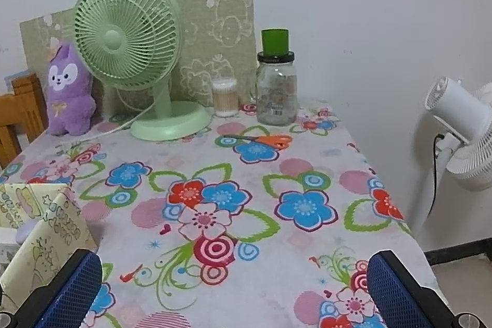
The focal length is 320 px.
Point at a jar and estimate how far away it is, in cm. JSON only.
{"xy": [277, 104], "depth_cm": 61.0}
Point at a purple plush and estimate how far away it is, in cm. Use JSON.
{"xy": [72, 106], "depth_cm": 64.8}
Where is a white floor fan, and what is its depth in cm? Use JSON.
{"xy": [489, 125], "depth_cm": 54.9}
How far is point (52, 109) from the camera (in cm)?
65.1
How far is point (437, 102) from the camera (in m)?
0.597
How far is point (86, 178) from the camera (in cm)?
50.5
